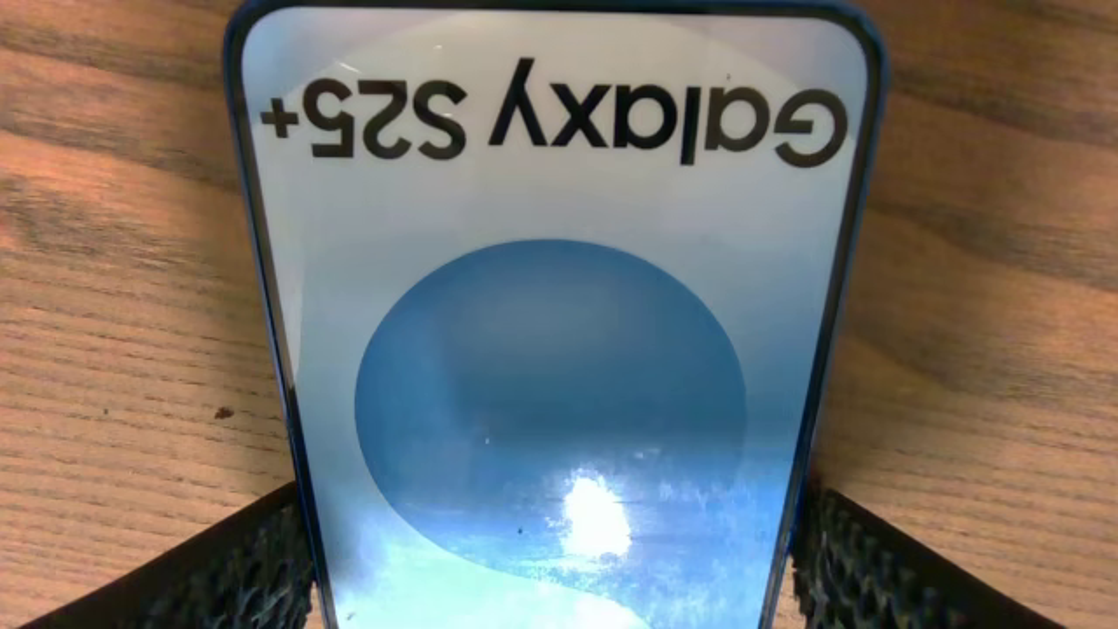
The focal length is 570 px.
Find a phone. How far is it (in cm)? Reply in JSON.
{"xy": [552, 175], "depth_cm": 6.6}
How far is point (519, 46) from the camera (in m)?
0.06
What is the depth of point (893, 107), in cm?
7.2
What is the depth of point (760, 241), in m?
0.07
